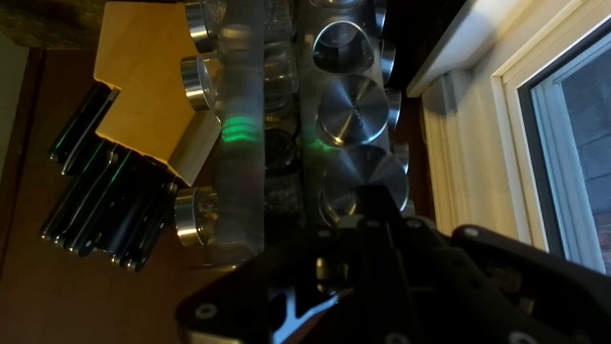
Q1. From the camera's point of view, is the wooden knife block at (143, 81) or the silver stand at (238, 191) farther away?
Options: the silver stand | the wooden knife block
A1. the wooden knife block

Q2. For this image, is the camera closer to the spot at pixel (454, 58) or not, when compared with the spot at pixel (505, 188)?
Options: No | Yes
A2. No

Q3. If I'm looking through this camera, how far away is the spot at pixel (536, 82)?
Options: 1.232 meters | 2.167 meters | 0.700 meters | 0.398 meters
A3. 0.398 meters

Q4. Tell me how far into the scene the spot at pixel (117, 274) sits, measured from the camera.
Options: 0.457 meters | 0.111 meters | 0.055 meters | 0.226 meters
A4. 0.457 meters

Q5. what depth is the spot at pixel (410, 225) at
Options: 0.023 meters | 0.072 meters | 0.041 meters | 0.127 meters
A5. 0.127 meters

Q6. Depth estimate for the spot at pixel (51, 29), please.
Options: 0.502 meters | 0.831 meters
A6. 0.502 meters

